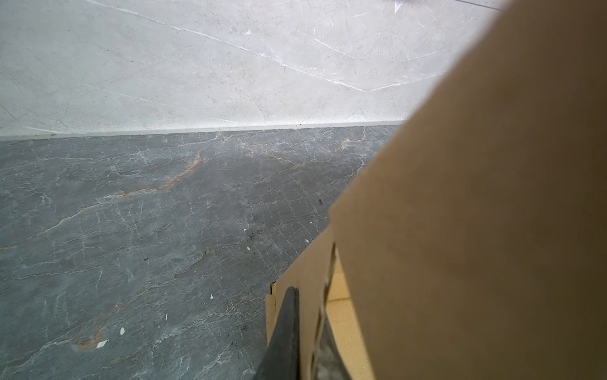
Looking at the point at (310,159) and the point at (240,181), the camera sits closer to the point at (240,181).
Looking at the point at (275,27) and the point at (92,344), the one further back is the point at (275,27).
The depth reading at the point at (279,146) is 15.0 inches.
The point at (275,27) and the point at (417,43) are 11.4 inches apart.
